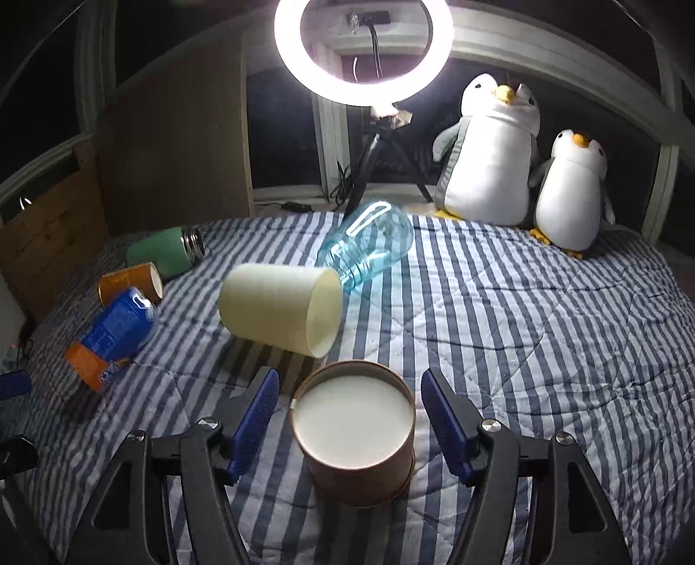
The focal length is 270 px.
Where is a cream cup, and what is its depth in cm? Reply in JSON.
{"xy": [280, 309], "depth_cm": 19.7}
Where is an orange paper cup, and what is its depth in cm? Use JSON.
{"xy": [354, 435], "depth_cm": 10.2}
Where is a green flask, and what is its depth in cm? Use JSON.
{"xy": [167, 252], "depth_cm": 32.4}
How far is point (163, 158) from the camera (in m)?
0.429
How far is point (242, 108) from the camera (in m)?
0.367
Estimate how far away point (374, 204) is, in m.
0.297
